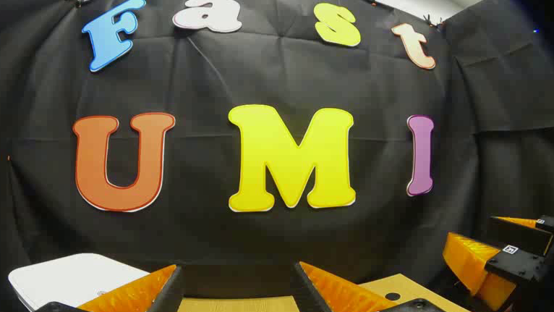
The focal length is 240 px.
[request] So how far away from us is the point at 171,77 in this picture? A rough figure will do. Say it as you would aloud.
[reply] twenty-three inches
[request] Which is farther away in this picture, the point at 48,189 or the point at 365,63?
[reply] the point at 365,63
[request] Say the depth of the point at 244,302. A rough figure will do. Say it as you would aloud.
[reply] twenty-one inches
[request] Give an estimate of the distance between the point at 48,189 and the point at 398,284. A rough figure will do. Say it as you would aloud.
[reply] forty-six inches
[request] What's the camera's distance to the point at 75,124? A rough figure will do. Say it as you would aloud.
[reply] nineteen inches
[request] Depth to the point at 244,140, please. A rough figure will do. Say it as you would aloud.
[reply] twenty-three inches
